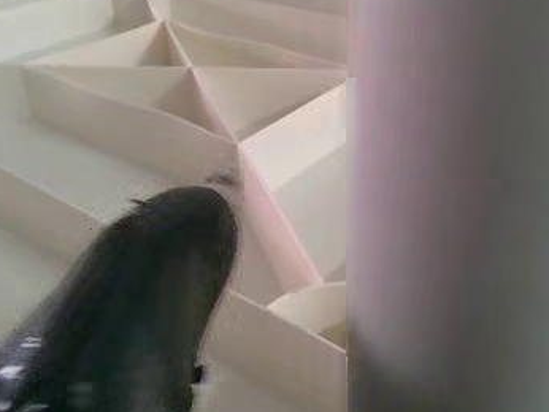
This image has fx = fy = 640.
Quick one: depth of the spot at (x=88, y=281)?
7.1 cm

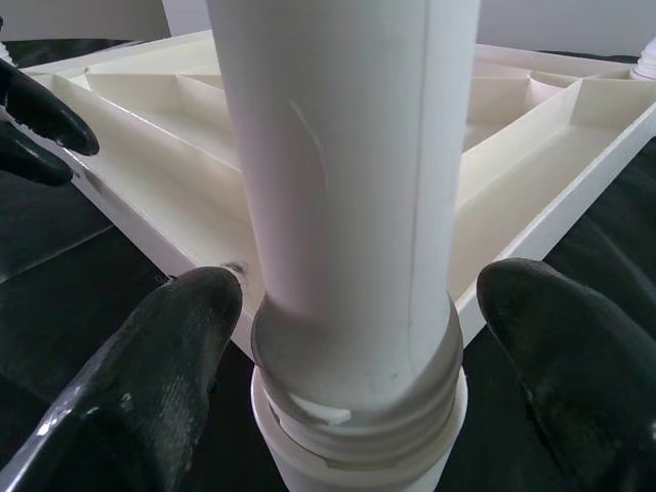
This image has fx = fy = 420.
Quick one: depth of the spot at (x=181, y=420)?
6.6 cm

